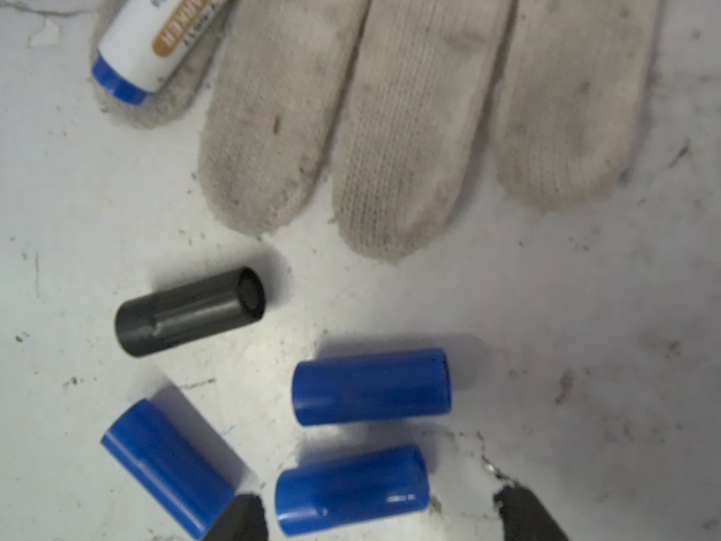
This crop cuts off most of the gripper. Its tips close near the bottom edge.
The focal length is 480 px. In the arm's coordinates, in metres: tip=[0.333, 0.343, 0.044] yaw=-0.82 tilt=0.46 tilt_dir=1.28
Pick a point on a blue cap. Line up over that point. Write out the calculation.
Blue cap: at (350, 489)
Spot straight below the gripper: (384, 479)
Error right in the image: about -0.008 m
Error up in the image: about -0.002 m
Image right, in the arm's axes = (cos(yaw), sin(yaw)) = (cos(-0.82), sin(-0.82)) = (0.682, -0.731)
Image up, in the arm's axes = (-sin(yaw), cos(yaw)) = (0.731, 0.682)
Move = error right * image right + error up * image up = -0.008 * (0.682, -0.731) + (-0.002) * (0.731, 0.682) = (-0.007, 0.004) m
New position = tip + move = (0.333, 0.343) + (-0.007, 0.004) = (0.326, 0.347) m
Distance to move = sqrt((-0.007)^2 + 0.004^2) = 0.008 m
Lined up already (within 0.02 m)? 0.008 < 0.02, so yes
